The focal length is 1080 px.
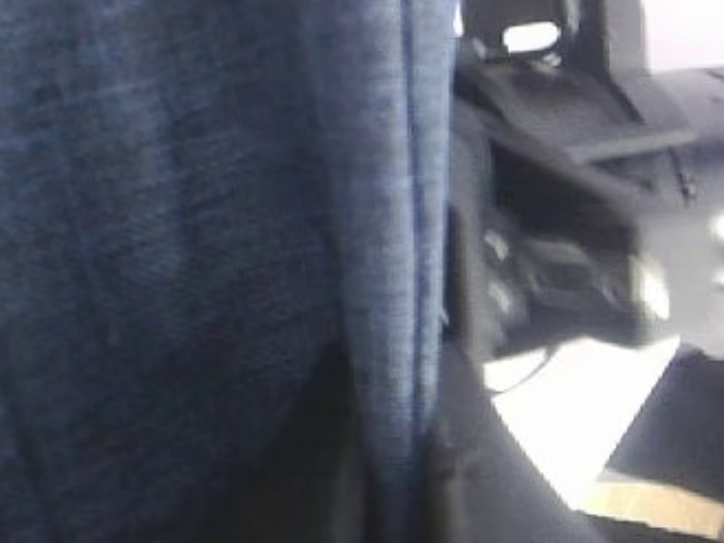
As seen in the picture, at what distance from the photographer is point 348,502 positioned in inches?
3.44

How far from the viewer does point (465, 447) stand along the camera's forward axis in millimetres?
95

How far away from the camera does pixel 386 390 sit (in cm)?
10.2

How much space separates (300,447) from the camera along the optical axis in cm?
9.5

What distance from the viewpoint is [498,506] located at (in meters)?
0.087
